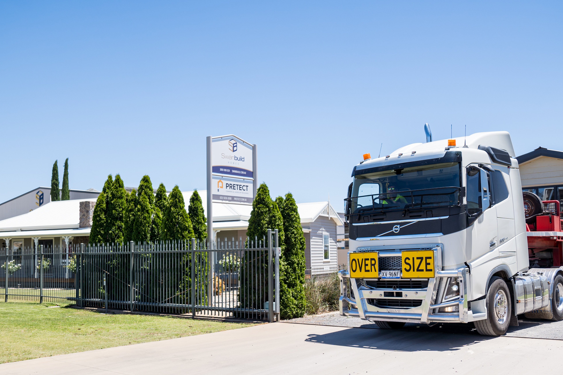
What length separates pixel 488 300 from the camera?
363 inches

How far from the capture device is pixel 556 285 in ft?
38.9

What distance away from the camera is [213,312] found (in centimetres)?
1475

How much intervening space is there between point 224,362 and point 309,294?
6.55m

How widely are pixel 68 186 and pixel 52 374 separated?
51.5m

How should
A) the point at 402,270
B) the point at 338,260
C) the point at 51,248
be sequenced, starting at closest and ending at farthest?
1. the point at 402,270
2. the point at 51,248
3. the point at 338,260

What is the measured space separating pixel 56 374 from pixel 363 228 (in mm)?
5493

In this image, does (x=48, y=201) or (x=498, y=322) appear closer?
(x=498, y=322)

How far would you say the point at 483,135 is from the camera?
1032cm

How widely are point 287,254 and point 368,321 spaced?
2579 millimetres

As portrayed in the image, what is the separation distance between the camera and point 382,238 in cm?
937

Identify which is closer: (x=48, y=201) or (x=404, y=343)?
(x=404, y=343)

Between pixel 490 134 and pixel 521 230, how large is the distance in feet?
6.62

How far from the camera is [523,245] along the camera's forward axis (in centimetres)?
1059

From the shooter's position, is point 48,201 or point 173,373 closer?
point 173,373

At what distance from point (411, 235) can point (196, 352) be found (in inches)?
165

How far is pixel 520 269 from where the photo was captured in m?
10.4

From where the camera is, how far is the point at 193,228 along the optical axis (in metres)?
16.1

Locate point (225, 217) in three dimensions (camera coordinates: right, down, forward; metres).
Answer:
(-3.02, 1.65, 29.25)

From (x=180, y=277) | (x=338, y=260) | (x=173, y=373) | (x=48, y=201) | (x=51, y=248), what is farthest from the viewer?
(x=48, y=201)

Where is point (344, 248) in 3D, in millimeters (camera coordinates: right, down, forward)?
(2806, 2707, 23519)

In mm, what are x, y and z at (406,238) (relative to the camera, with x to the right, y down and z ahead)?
(2137, 872, 9086)

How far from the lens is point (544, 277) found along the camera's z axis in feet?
36.7
